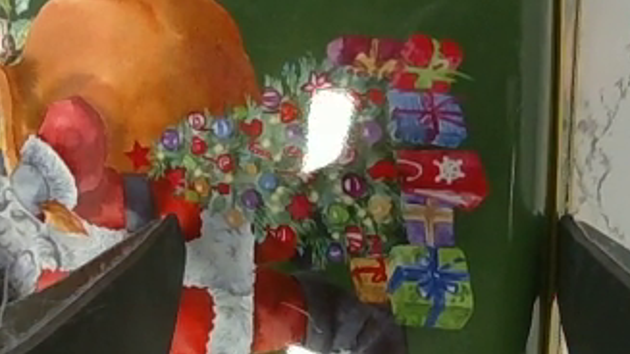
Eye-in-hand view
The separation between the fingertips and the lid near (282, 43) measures 4 centimeters.
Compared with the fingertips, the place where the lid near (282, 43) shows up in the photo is higher.
